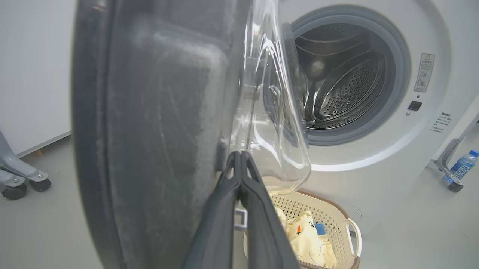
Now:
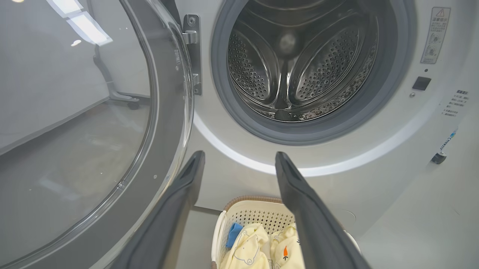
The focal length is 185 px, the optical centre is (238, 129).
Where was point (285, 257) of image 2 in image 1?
[298, 233]
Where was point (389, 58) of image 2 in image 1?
[389, 86]
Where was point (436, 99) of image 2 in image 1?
[426, 118]
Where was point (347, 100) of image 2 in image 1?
[359, 116]
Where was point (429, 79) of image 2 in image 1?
[420, 103]
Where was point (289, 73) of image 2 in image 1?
[316, 92]
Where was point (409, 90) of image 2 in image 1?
[405, 110]
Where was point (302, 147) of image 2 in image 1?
[320, 147]
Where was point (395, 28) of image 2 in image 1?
[393, 66]
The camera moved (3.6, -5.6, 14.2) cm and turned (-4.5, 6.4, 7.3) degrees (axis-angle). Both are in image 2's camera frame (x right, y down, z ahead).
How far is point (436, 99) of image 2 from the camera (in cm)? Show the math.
In image 1: (426, 118)
Lens distortion: too large to triangulate
Depth by eye ≈ 29.1 cm
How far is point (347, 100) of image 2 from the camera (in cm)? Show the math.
In image 1: (359, 116)
Lens distortion: small
Without the rotation = (359, 116) rotated by (4.5, -6.4, -7.3) degrees = (329, 89)
Parallax in x = 329 − 347 = -18 px
Pixels from centre = 329 − 238 = 91 px
Depth = (focal length × move right − pixels from centre × move ahead) / parallax = (185 × 3.6 − 91 × 14.2) / (-18) = (666 − 1292.2) / (-18) = -626.2 / (-18) = 34.8 cm
